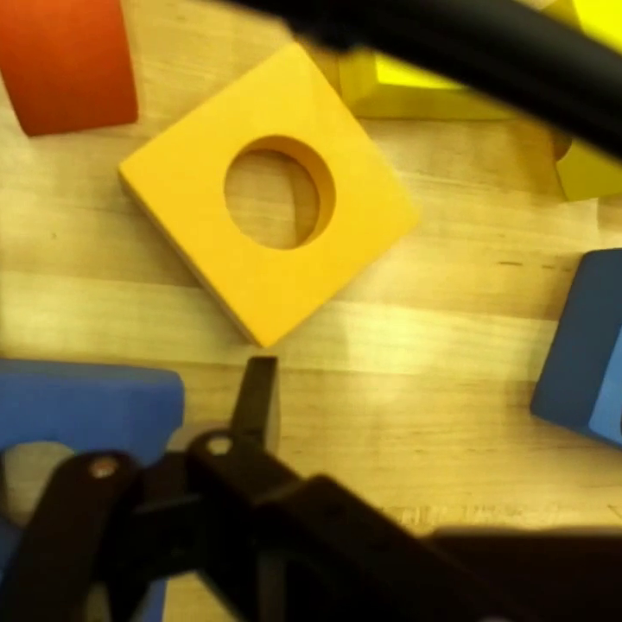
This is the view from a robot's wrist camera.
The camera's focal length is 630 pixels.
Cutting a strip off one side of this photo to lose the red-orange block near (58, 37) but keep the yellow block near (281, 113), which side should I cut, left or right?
left
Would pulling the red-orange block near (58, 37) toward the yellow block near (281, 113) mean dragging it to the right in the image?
yes
